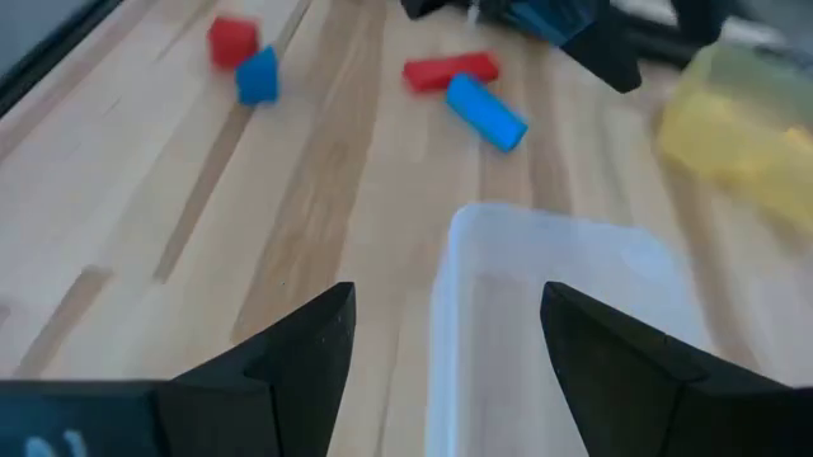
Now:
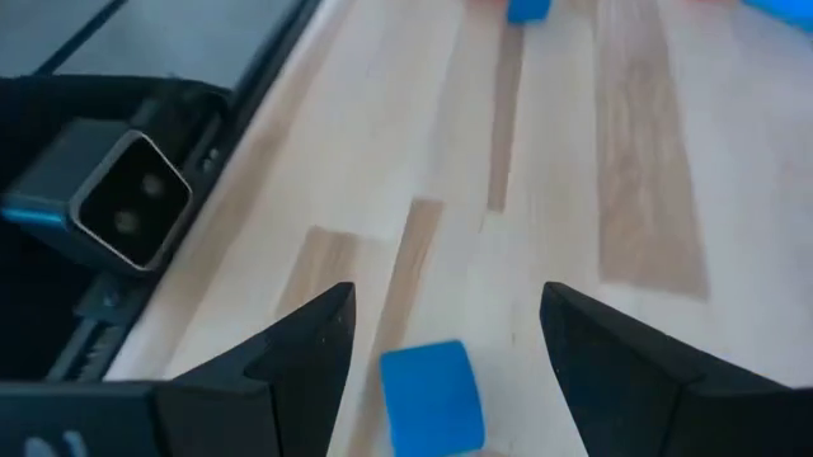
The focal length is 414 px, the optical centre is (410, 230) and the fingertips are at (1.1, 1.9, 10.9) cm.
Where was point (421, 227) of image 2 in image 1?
[80, 296]
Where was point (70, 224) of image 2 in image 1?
out of view
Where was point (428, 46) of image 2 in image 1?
[156, 119]
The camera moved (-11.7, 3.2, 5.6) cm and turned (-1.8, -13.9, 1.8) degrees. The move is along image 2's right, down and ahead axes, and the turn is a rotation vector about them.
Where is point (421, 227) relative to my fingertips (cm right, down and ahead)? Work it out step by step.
Same point in image 1: (80, 296)
Lens distortion: small
Without the rotation = (80, 296) rotated by (1.8, 13.9, -1.8) degrees = (223, 282)
Shift in x = 223 − 421 = -198 px
Pixels from centre = 223 − 410 = -187 px
Depth = (focal length × move right − pixels from centre × move ahead) / shift = (414 × (-11.7) − (-187) × 5.6) / (-198) = (-4843.8 − (-1047.2)) / (-198) = -3796.6 / (-198) = 19.2 cm
Right of the camera = (x − centre x) × depth / focal length = (421 − 410) × 19.2 / 414 = 0.5 cm
Down from the camera = (y − centre y) × depth / focal length = (227 − 230) × 19.2 / 414 = -0.1 cm
From the fingertips = (right, down, depth) − fingertips = (0.5, -0.1, 19.2) − (1.1, 1.9, 10.9) = (-0.6, -2.0, 8.3) cm
Would the fingertips close on that exact spot? no
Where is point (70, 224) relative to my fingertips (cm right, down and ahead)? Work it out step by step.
Same point in image 1: out of view, so can't triangulate
Depth by eye ≈ 13.5 cm
Right of the camera ≈ -11.3 cm
Down from the camera ≈ -0.2 cm
From the fingertips = (right, down, depth) − fingertips = (-11.3, -0.2, 13.5) − (1.1, 1.9, 10.9) = (-12.4, -2.1, 2.6) cm
Would the fingertips close on that exact spot? no
